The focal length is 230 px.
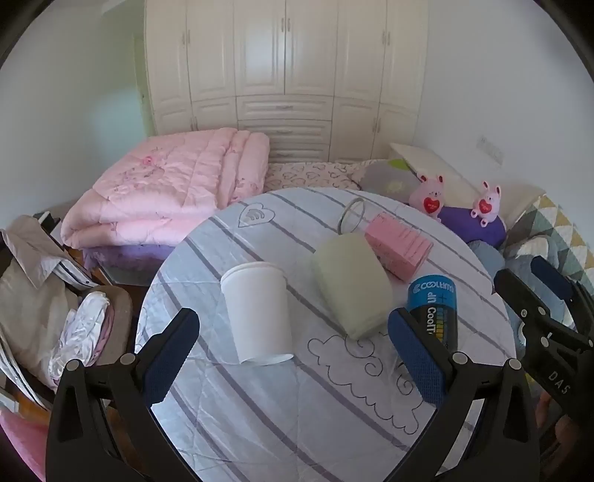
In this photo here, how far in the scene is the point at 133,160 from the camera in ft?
3.318

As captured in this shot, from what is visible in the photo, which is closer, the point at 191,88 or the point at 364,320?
the point at 364,320

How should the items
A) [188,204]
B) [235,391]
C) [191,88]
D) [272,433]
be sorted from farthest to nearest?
[191,88]
[188,204]
[235,391]
[272,433]

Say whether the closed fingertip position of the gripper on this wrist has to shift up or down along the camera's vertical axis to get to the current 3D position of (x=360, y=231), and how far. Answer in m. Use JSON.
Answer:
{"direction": "up", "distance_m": 0.055}

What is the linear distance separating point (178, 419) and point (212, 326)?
0.119m

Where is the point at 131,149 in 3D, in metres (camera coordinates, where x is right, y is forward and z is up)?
(-1.065, 1.154, 0.626)

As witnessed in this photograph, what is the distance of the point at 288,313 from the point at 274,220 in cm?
19.3

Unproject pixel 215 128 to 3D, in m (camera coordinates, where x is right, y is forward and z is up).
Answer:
(-0.648, 1.695, 0.983)

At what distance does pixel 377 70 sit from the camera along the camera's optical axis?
1354mm

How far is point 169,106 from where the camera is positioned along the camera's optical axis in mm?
1506

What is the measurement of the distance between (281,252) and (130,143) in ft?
10.225

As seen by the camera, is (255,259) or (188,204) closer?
(255,259)

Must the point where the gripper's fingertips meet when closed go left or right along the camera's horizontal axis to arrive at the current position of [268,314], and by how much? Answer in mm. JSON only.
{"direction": "left", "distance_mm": 21}

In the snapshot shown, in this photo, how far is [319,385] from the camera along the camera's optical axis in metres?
0.197

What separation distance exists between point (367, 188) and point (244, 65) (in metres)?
1.339

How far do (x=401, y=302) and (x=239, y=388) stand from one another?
0.721 feet

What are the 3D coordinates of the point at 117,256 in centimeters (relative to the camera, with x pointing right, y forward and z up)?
(-80.3, 82.9, -5.9)

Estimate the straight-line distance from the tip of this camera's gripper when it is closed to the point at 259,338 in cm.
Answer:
8.0

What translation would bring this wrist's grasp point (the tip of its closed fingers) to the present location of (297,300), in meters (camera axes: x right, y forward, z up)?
(0.007, 0.142, -0.033)

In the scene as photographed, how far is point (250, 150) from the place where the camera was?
1.178 meters

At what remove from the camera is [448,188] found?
1.030m

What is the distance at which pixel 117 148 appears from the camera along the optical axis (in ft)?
6.609

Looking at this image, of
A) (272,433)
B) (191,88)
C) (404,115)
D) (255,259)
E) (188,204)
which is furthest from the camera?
(404,115)

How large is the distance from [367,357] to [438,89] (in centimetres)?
195.4

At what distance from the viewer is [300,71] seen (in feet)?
4.592

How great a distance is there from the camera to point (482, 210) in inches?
24.56

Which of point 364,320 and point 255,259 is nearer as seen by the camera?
point 364,320
